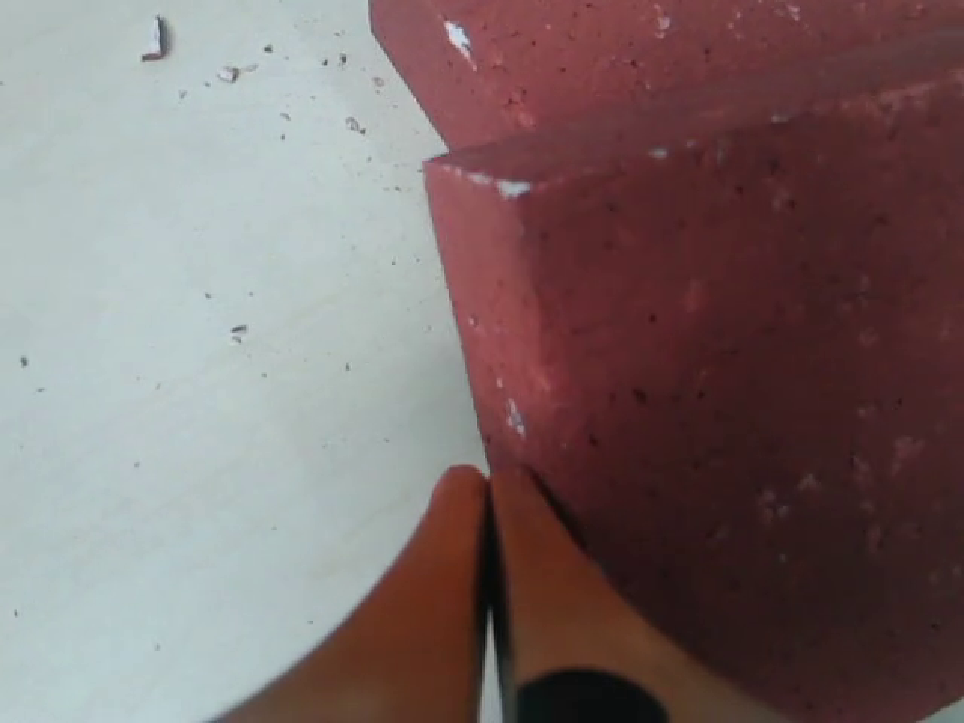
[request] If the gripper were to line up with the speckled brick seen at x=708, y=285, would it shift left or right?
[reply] right
